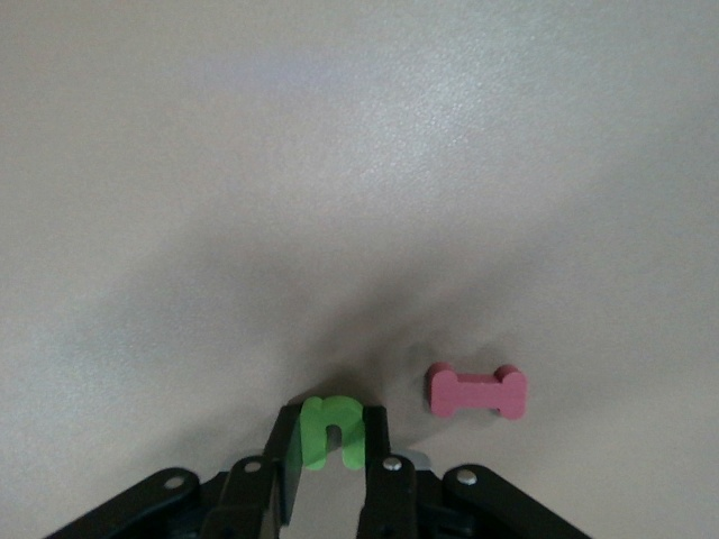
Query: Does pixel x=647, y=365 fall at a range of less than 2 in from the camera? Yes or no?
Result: no
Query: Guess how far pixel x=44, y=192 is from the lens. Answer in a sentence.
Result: The camera is 5.8 in from pixel x=44, y=192.
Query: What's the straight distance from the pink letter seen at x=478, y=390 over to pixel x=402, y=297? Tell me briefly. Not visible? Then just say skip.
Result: Looks like 1.6 in.
